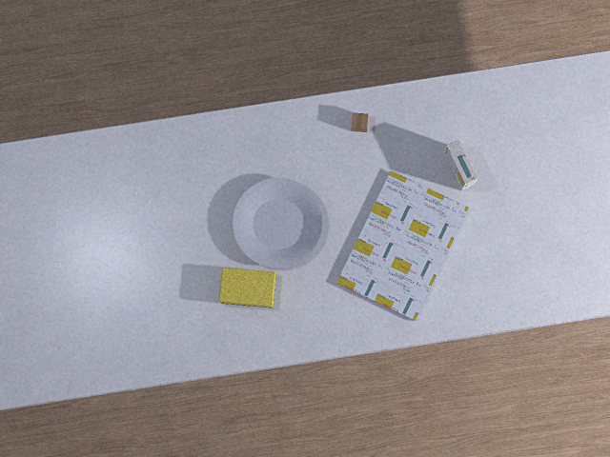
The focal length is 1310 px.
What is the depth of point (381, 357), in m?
3.138
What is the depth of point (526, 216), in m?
2.523
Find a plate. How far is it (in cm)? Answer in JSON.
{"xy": [277, 222], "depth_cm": 252.4}
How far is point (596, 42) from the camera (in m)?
3.248
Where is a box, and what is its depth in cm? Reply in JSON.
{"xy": [459, 165], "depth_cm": 247.0}
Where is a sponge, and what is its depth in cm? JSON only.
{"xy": [247, 288], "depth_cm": 247.8}
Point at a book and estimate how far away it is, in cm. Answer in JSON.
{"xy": [402, 246], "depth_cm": 250.8}
